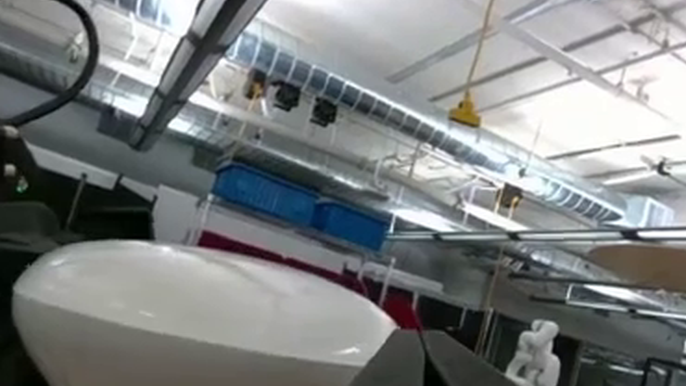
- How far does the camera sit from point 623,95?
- 351 centimeters
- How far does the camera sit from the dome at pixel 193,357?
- 11 centimeters
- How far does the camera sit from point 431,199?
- 480 centimeters
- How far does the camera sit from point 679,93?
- 339 centimeters
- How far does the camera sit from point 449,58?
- 370 centimeters
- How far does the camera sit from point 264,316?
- 12 centimeters
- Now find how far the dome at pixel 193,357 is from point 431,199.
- 474 centimeters
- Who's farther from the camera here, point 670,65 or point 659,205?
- Point 659,205
